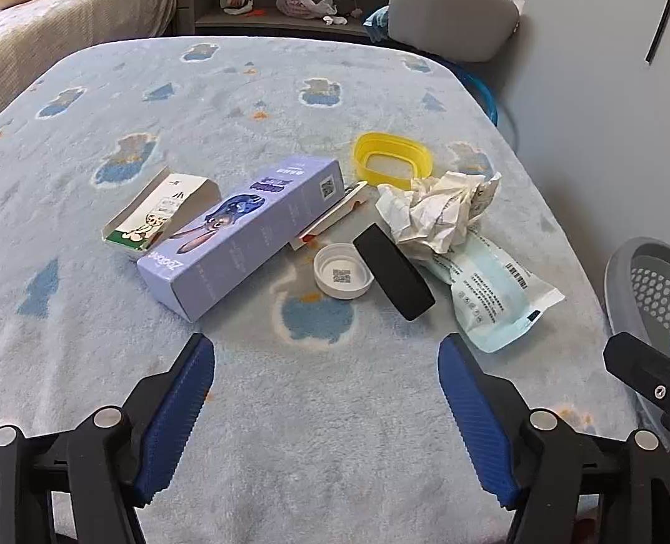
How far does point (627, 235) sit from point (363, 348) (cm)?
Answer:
roughly 59.8 cm
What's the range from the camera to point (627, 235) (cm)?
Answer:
Looks like 53.5 cm.
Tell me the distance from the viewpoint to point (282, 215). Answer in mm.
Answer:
Maybe 237 mm.
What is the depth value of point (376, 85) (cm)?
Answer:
The camera is 47.1 cm from point (376, 85).
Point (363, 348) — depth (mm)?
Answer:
Its depth is about 225 mm.
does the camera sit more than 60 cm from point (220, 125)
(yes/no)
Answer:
No.
